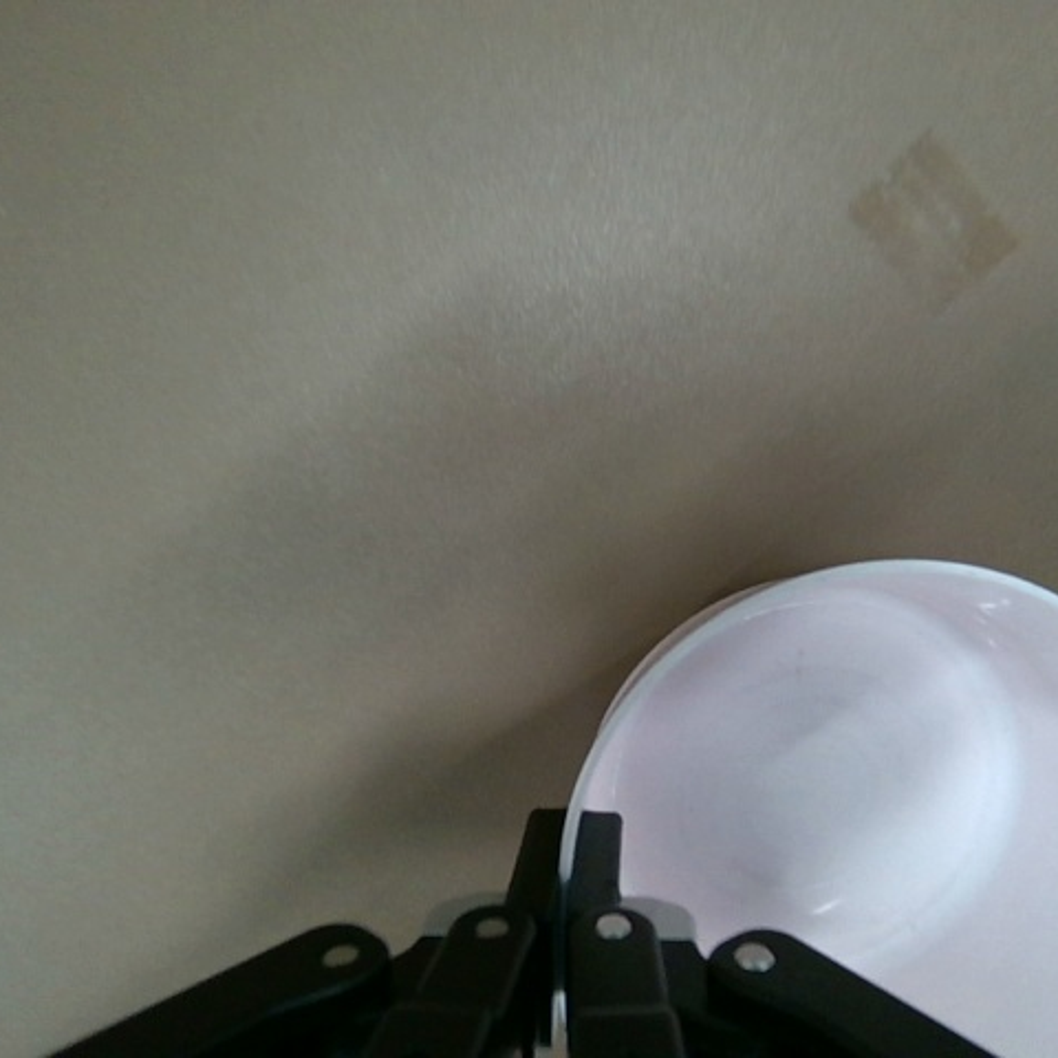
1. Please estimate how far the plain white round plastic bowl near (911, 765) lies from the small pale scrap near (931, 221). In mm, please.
111 millimetres
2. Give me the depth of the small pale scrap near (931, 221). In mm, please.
167 millimetres
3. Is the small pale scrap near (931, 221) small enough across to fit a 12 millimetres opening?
no
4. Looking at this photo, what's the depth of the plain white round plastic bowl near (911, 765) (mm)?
180 millimetres
